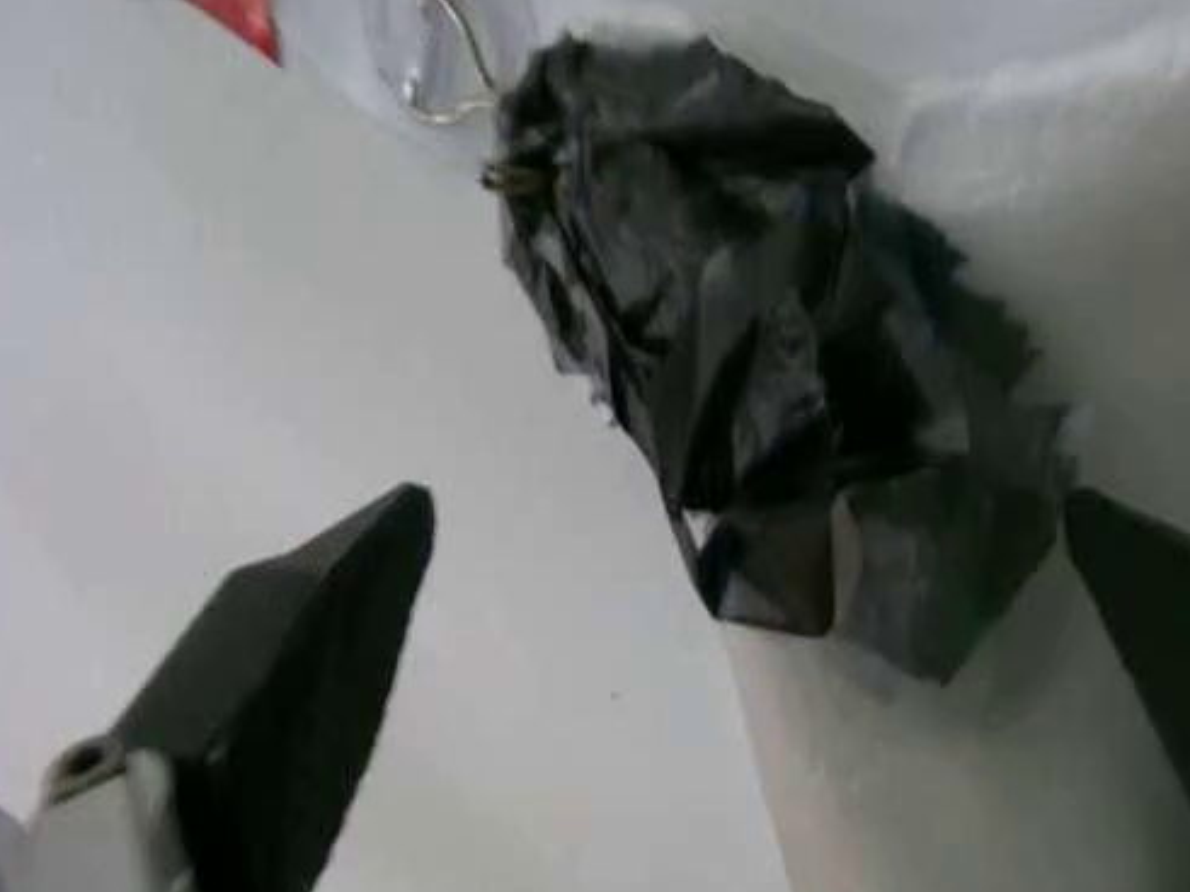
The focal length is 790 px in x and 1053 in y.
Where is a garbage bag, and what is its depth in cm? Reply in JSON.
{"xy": [769, 323], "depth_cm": 12.2}
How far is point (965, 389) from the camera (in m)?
0.118
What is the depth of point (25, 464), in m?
0.328
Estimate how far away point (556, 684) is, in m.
0.255
